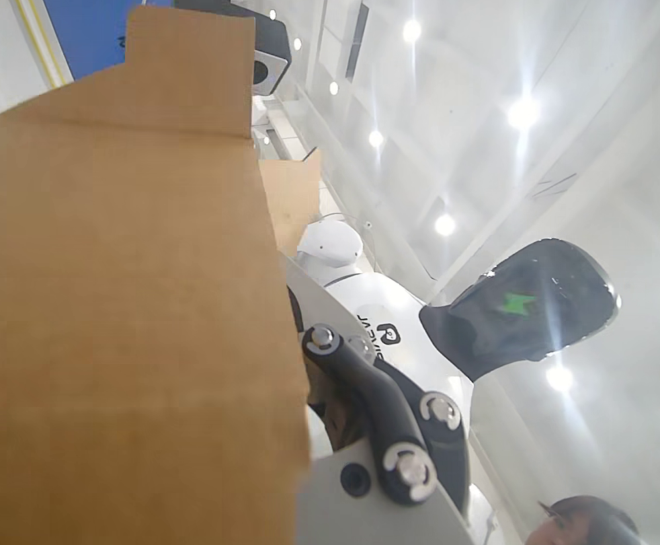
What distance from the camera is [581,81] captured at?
3.517m

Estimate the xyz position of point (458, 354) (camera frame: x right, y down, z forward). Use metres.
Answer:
(0.203, 0.129, 0.543)

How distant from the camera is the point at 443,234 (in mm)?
5065

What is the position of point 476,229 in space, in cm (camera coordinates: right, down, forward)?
(205.5, -61.4, 472.7)

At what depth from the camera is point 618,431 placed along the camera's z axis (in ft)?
12.998

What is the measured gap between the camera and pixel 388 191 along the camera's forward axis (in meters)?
5.674

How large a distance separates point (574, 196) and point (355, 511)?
4.818m

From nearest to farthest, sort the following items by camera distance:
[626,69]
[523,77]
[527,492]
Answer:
[626,69]
[523,77]
[527,492]

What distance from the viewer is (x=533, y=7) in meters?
3.434

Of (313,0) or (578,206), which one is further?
(313,0)

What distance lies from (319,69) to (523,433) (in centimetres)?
656.5

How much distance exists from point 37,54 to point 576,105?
5.207m

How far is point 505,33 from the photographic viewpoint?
12.194 feet

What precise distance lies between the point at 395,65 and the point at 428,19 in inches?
27.32

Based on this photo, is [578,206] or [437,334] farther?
[578,206]

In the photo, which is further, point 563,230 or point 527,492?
point 527,492

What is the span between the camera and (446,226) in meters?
4.976

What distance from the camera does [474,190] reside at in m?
4.645

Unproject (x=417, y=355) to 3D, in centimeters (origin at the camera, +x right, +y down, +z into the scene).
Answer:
(12.1, 11.5, 47.3)

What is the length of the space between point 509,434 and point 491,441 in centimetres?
34.3

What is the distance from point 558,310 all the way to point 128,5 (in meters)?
3.066

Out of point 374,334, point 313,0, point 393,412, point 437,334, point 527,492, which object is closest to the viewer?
point 393,412

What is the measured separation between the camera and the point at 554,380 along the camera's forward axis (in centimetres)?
433.7
